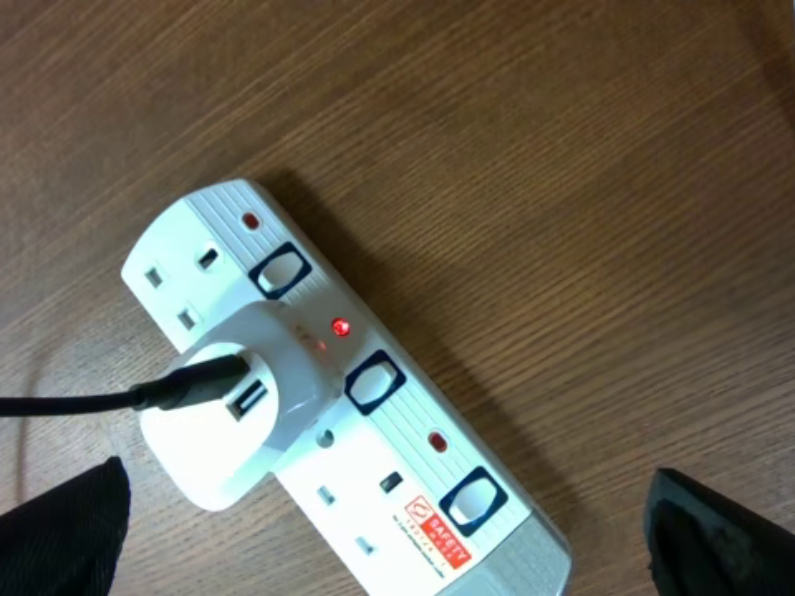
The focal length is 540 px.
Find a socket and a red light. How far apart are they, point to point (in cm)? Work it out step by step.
Socket: pixel (409, 447), depth ~ 19.0 cm
Red light: pixel (340, 328), depth ~ 19.9 cm
Offset in the image plane ~ 4.9 cm
Depth offset = 19.9 - 19.0 = 0.9 cm
Distance = sqrt(offset in the image plane**2 + depth offset**2) = sqrt(4.9**2 + 0.9**2) = 5.0 cm
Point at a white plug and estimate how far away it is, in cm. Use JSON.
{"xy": [221, 421], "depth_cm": 16.9}
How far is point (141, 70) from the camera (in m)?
0.24
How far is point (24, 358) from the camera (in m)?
0.26
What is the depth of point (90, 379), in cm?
25.2
